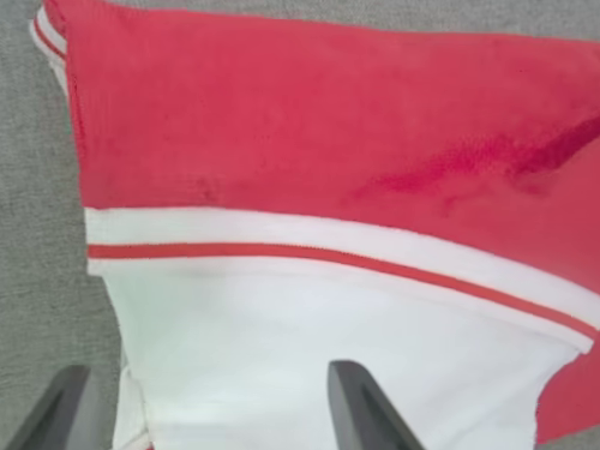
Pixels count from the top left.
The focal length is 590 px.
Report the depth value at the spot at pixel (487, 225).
roughly 7.9 in
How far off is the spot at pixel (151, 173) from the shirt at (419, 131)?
roughly 3.5 in
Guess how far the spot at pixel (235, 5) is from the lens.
roughly 8.0 in
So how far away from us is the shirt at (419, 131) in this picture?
roughly 8.0 in
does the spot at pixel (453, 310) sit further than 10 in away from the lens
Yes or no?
no
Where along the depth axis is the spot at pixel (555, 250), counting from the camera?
roughly 8.1 in
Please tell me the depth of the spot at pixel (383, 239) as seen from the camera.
roughly 7.3 in
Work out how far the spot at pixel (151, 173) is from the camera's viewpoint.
roughly 6.9 in
